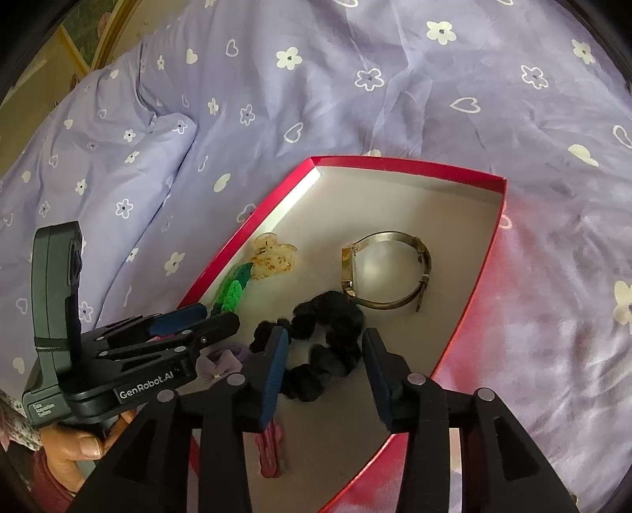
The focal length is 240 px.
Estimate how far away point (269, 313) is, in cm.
19.0
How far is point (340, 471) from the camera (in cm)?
10.0
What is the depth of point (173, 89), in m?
0.41
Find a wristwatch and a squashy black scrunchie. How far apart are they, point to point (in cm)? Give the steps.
Wristwatch: pixel (415, 243), depth ≈ 15.8 cm
Squashy black scrunchie: pixel (332, 310), depth ≈ 14.5 cm
Gap in the image plane ≈ 7.2 cm
Depth gap = 15.8 - 14.5 = 1.3 cm
Total distance = sqrt(gap in the image plane^2 + depth gap^2) = sqrt(7.2^2 + 1.3^2) = 7.3 cm
